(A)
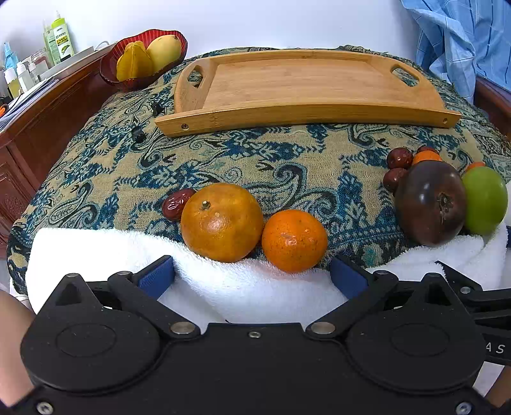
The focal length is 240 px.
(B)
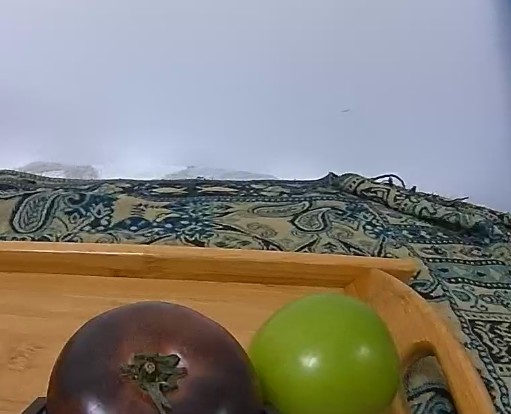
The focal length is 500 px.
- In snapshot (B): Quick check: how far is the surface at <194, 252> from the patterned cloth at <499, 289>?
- Roughly 0.222 meters.
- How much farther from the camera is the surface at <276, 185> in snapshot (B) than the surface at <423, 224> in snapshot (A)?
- 0.372 meters.
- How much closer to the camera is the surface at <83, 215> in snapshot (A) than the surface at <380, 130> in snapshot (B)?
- 0.378 meters.
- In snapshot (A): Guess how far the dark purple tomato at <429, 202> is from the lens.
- Roughly 0.128 meters.
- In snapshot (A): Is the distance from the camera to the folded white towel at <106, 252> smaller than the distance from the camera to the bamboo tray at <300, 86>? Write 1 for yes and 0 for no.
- 1
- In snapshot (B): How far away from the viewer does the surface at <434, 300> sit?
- Roughly 0.302 meters.
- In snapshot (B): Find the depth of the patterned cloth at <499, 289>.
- Roughly 0.334 meters.
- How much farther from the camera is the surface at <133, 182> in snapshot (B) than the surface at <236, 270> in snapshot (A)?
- 0.356 meters.
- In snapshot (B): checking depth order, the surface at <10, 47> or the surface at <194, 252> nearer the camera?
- The surface at <194, 252>.
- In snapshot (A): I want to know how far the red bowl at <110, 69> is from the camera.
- Roughly 0.418 meters.
